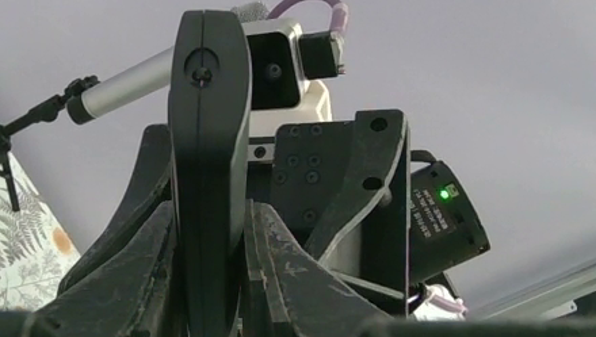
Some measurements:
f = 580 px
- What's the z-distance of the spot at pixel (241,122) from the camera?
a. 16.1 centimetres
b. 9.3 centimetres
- b
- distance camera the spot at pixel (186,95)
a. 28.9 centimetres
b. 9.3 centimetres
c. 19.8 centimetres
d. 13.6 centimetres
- b
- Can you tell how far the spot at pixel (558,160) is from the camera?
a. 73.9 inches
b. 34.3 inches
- b
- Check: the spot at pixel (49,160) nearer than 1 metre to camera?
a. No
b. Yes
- b
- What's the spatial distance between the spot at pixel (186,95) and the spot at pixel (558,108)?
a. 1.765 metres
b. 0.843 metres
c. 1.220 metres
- b
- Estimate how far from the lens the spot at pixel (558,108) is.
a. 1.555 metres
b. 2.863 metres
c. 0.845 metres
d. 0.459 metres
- c
